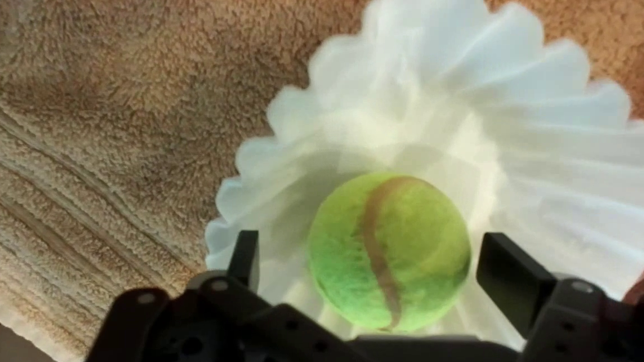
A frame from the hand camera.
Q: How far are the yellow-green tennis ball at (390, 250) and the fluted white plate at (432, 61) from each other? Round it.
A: 7cm
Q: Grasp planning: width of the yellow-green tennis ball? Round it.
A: 6cm
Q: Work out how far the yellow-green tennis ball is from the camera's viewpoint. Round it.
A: 14cm
